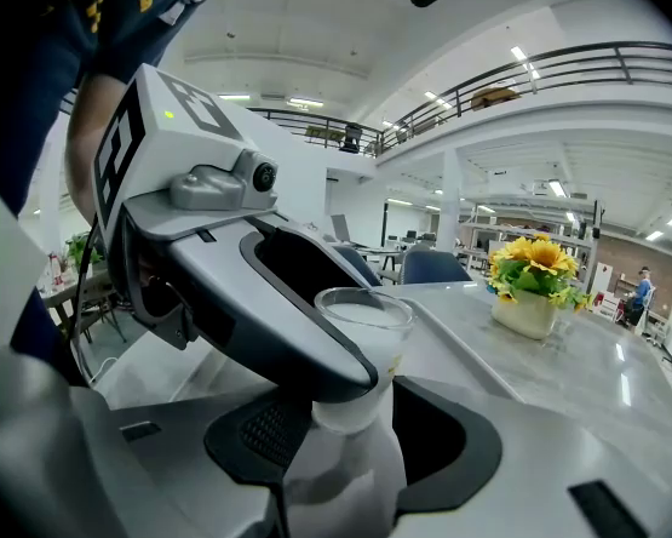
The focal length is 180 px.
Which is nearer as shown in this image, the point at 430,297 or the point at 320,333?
the point at 320,333

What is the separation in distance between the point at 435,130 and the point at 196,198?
3784mm

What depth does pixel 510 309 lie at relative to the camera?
23.6 cm

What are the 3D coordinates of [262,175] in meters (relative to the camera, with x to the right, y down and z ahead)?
(-0.056, -0.071, 0.128)

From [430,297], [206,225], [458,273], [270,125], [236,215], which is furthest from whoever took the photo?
[270,125]

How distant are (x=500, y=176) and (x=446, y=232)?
1.18 m

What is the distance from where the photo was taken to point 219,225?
0.10 m

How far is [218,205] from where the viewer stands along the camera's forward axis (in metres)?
0.11

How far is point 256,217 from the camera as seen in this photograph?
13.2 centimetres

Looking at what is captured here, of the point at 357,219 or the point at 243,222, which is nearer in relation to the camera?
the point at 243,222

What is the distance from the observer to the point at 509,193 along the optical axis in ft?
5.55

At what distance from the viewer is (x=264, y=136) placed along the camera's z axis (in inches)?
84.86

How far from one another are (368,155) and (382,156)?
491mm

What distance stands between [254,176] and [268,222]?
0.04m

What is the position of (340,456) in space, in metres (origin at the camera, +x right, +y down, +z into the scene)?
(0.001, 0.126, 0.088)

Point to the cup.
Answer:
(365, 327)

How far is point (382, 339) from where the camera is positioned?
0.304ft

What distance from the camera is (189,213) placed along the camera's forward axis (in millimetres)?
90
